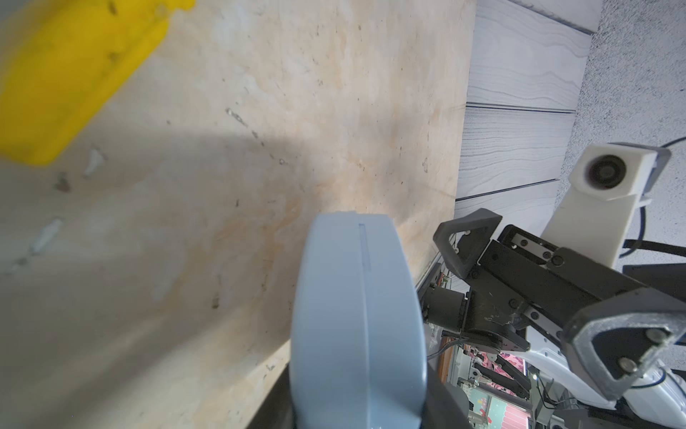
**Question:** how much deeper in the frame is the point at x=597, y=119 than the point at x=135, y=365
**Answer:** 421 millimetres more distance.

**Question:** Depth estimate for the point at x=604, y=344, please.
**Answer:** It's roughly 139 millimetres from the lens.

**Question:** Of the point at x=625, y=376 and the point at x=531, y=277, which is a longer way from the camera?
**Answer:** The point at x=531, y=277, by depth.

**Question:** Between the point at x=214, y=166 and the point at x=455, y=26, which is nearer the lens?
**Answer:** The point at x=214, y=166 is the nearer one.

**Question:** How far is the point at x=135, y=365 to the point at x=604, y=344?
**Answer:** Close to 231 millimetres.

